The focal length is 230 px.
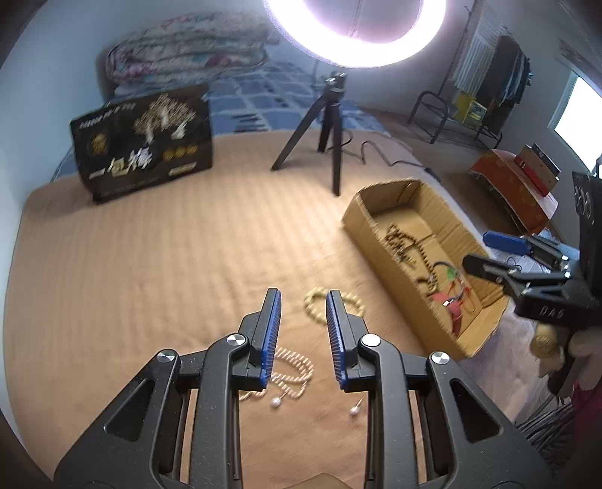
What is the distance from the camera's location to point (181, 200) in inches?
12.56

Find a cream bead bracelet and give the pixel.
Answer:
(316, 306)

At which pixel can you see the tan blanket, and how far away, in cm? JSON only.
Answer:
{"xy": [150, 263], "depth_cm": 24.7}

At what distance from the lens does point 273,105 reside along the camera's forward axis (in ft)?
2.06

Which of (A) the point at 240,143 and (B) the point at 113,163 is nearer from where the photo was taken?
(B) the point at 113,163

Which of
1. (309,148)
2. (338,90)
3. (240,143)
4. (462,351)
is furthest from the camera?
(309,148)

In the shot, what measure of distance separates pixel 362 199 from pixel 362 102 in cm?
177.9

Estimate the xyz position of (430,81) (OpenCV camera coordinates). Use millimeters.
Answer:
(1229, -1489, 1591)

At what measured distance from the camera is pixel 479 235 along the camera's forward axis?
0.43 m

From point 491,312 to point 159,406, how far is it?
0.40 metres

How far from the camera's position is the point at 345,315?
3.77 inches

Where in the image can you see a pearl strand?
(293,372)

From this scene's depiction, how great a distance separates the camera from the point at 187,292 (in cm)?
23.8

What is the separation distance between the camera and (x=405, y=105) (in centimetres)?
178.2

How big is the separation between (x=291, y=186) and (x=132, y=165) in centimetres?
26.8

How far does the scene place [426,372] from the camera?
0.204 feet

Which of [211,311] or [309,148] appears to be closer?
[211,311]

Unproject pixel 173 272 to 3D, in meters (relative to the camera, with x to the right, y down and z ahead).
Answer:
(-0.156, 0.043, 0.248)

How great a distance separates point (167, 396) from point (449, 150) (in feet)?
7.08

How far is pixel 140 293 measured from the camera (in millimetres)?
221
